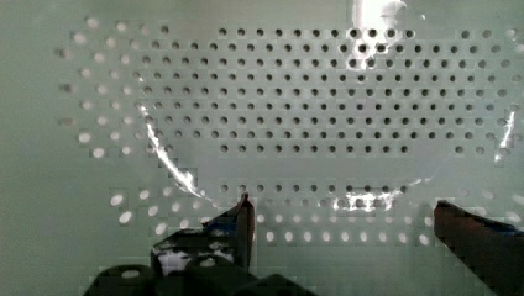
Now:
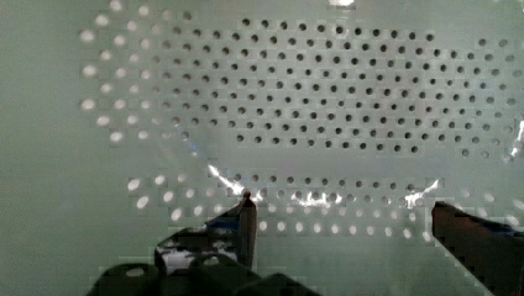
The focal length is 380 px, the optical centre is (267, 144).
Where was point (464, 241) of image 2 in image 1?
on the gripper
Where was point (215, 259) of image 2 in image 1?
on the gripper
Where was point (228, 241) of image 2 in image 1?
on the gripper
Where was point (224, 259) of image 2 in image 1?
on the gripper
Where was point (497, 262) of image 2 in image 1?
on the gripper
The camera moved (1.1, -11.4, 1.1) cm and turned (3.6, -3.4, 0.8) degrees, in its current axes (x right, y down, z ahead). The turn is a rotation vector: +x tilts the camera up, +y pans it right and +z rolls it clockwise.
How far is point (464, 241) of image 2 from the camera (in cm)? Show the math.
Same point in image 1: it moves with the camera, so can't triangulate
Depth ≈ 14.6 cm
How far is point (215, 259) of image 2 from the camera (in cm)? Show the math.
Same point in image 1: it moves with the camera, so can't triangulate
Depth ≈ 10.3 cm
